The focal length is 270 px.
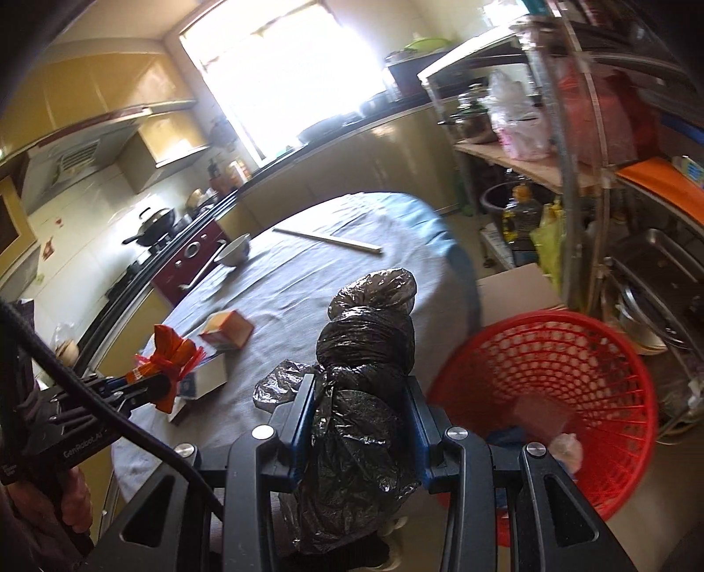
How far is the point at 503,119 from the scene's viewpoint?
41.2cm

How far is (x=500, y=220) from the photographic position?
2.502ft

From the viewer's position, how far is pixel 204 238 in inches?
45.49

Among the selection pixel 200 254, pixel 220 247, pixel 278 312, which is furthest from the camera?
pixel 220 247

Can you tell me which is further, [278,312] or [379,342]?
[278,312]

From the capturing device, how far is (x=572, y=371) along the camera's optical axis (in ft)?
0.792

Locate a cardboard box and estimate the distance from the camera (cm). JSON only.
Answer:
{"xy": [515, 286], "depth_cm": 44.7}

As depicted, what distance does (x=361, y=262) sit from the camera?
0.394 m

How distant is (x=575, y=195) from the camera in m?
0.307

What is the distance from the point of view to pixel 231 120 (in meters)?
1.635

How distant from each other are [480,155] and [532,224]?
0.810 feet

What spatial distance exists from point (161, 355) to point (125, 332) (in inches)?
31.25

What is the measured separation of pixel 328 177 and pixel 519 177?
1099 millimetres

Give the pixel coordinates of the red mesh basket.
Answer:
(553, 393)

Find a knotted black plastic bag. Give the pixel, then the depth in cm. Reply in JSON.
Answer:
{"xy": [365, 352], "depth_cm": 11.8}

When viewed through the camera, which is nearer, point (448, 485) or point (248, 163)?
point (448, 485)

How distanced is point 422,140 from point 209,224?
1.259 meters

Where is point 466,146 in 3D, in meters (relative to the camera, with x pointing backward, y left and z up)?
(-0.719, -0.364, 0.538)

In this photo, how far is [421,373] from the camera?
0.226m

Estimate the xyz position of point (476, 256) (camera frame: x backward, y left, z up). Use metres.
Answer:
(-1.223, -0.595, 0.265)
